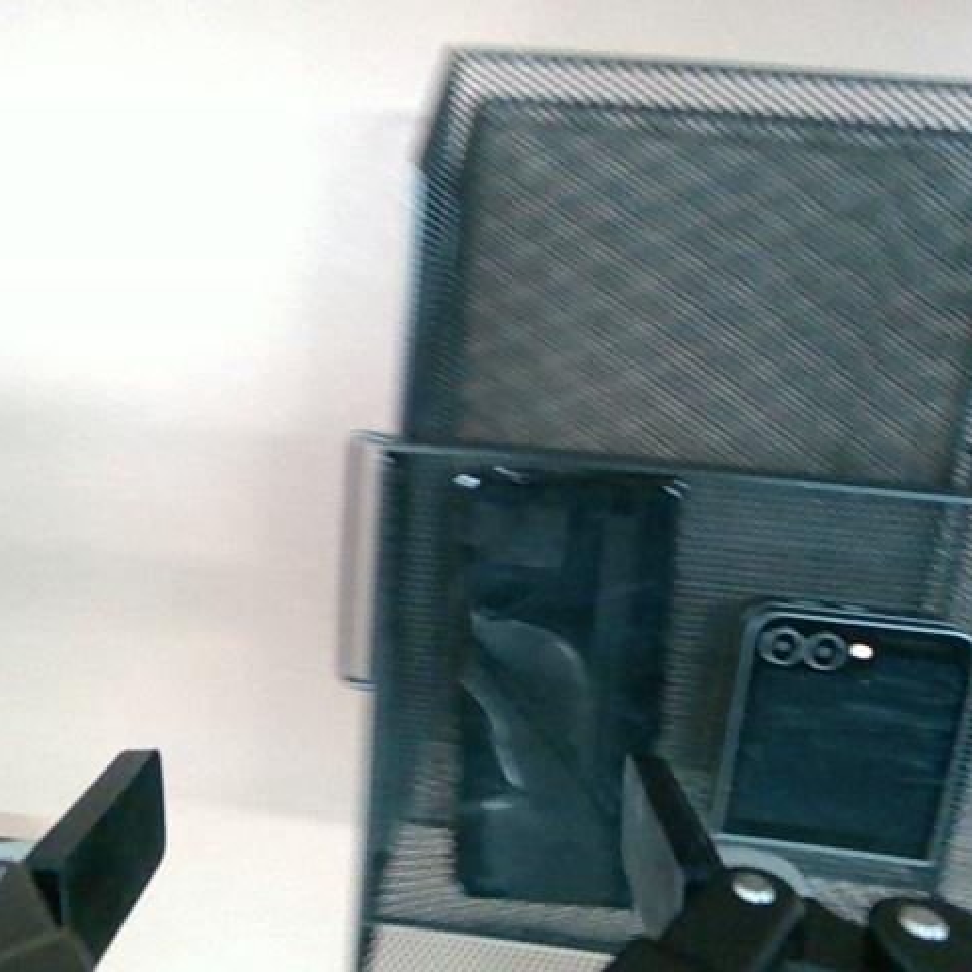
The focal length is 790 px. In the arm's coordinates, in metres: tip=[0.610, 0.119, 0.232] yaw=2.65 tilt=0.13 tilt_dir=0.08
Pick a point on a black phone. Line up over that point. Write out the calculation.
Black phone: at (845, 730)
Spot straight below the gripper: (450, 609)
Offset right in the image ≈ 0.128 m
Offset up in the image ≈ -0.034 m
Image right, in the arm's axes = (cos(yaw), sin(yaw)) = (cos(2.65), sin(2.65)) = (-0.882, 0.472)
Image up, in the arm's axes = (-sin(yaw), cos(yaw)) = (-0.472, -0.882)
Move = offset right * image right + offset up * image up = 0.128 * (-0.882, 0.472) + (-0.034) * (-0.472, -0.882) = (-0.097, 0.090) m
Target = tip + move = (0.610, 0.119) + (-0.097, 0.090) = (0.513, 0.209) m
Length of the move = sqrt((-0.097)^2 + 0.090^2) = 0.132 m
Lined up before the move (within 0.02 m)? 0.132 >= 0.02, so no
